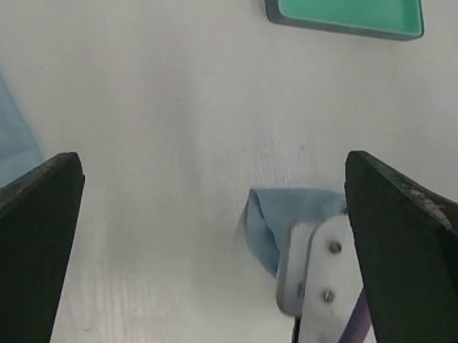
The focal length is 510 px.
**Question:** Looking down from my wrist, is the light blue cloth near (270,212) off to my left?
**Answer:** No.

**Question:** How much reach is still needed along the approach axis to get level with the light blue cloth near (270,212)?
**Answer:** Roughly 87 mm ahead of the tips.

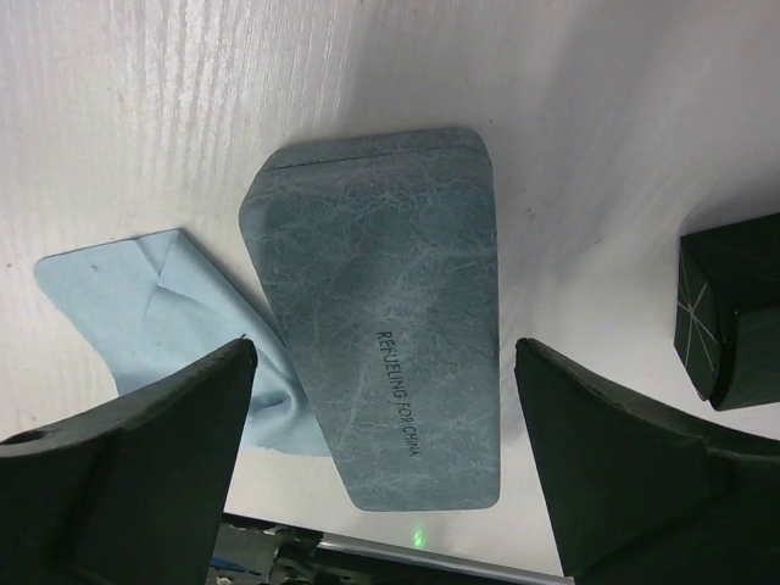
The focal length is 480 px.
**Question:** Looking down from my wrist, is the light blue cloth near (152,305) off to my left?
**Answer:** Yes.

**Question:** How much reach is still needed along the approach axis to get level with the grey-blue case near (369,232)?
**Answer:** Roughly 6 mm ahead of the tips.

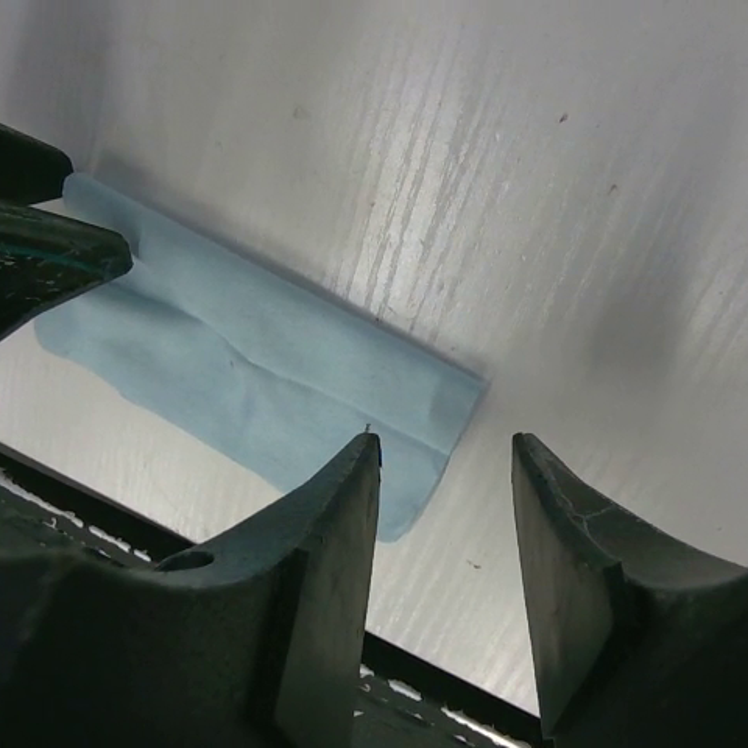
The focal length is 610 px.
**Question:** Looking down from my wrist, is the light blue cloth near (246,359) off to my left?
**Answer:** Yes.

**Question:** How much reach is still needed along the approach axis to get level with the light blue cloth near (246,359)?
**Answer:** Roughly 42 mm ahead of the tips.

